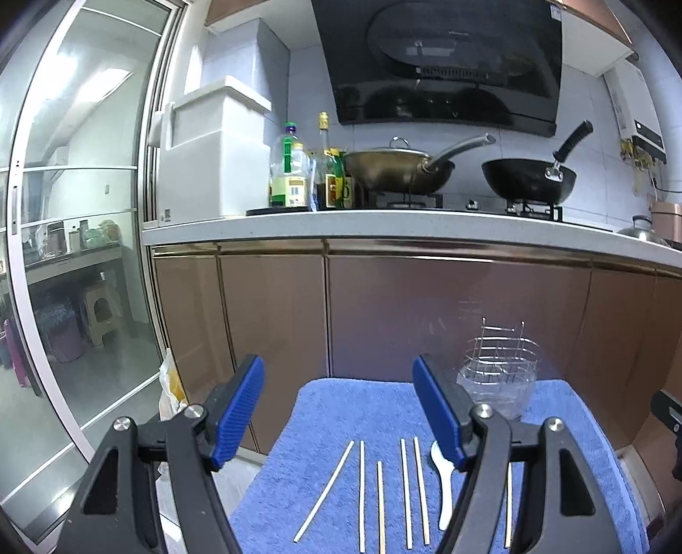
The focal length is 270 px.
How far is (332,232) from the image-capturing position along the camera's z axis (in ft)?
1.536

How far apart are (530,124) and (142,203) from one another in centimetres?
144.7

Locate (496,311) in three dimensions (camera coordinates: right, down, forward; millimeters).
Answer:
(286, 62, 431)

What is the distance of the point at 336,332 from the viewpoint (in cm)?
51.8

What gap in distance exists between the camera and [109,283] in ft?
2.150

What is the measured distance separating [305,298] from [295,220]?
0.495 ft

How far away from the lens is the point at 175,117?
0.521 meters

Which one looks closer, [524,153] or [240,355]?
[240,355]

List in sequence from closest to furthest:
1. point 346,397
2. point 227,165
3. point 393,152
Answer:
point 346,397 < point 227,165 < point 393,152

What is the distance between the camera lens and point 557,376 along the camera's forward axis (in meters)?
0.421

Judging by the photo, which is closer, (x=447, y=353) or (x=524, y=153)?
(x=447, y=353)

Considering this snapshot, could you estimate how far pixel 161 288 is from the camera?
0.624 m

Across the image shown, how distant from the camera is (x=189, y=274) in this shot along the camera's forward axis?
1.910ft

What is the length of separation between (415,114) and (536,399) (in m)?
0.942

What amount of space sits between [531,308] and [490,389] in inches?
7.47

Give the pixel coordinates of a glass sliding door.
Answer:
(82, 254)

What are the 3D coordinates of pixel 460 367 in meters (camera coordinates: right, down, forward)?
(0.238, 0.178, 0.472)

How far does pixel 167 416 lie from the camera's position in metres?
0.711
